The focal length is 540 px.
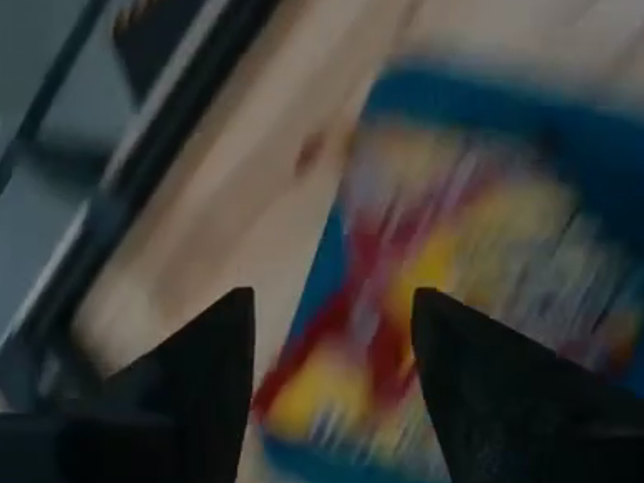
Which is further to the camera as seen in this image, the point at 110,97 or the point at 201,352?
the point at 110,97

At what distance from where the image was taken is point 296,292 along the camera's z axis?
293mm

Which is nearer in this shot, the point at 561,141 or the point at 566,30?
the point at 561,141

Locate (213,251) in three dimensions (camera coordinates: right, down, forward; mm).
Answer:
(-64, 6, 312)

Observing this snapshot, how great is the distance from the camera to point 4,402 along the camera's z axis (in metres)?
0.356

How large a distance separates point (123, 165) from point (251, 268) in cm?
9.7

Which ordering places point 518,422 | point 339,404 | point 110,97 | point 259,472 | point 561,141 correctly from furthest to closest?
point 110,97, point 259,472, point 339,404, point 561,141, point 518,422

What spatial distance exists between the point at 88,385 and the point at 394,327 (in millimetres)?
221

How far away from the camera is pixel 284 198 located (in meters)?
0.294

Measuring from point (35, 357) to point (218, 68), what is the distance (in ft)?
0.732

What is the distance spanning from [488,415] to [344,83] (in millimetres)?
227

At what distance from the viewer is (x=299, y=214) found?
11.45 inches

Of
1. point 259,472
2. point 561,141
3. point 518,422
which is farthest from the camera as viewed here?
point 259,472

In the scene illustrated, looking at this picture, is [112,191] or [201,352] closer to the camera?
[201,352]

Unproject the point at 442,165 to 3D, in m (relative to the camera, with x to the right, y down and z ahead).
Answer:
(0.044, -0.028, 0.202)

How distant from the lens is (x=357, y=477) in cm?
22.7

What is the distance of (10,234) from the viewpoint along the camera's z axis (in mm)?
1542

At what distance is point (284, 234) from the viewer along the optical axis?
0.967 feet

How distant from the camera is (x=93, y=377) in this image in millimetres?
341

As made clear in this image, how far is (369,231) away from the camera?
0.211 meters

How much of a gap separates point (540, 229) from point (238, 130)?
0.573ft

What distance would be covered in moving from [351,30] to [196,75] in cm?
8.9

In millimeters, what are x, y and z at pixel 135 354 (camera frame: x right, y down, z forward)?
(-118, 71, 335)
